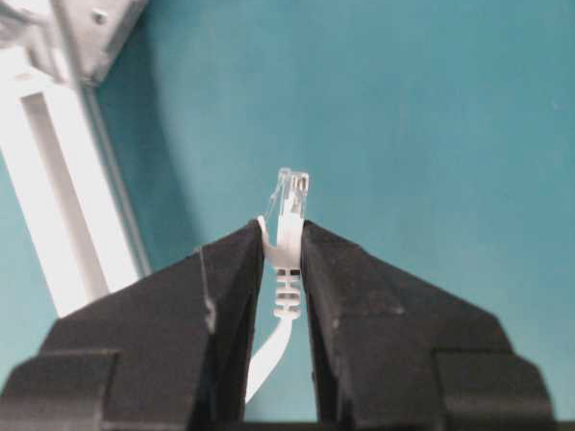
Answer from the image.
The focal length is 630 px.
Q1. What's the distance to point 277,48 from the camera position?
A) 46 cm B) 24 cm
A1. B

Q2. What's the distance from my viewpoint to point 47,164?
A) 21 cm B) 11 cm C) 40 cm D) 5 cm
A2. A

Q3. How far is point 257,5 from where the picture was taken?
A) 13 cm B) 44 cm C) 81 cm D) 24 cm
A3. D

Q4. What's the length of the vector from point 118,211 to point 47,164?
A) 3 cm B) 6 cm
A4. A

